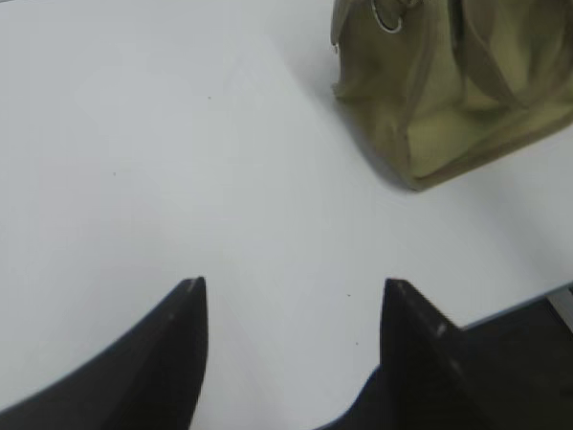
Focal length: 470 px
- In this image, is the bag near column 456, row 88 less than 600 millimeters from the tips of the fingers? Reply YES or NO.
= YES.
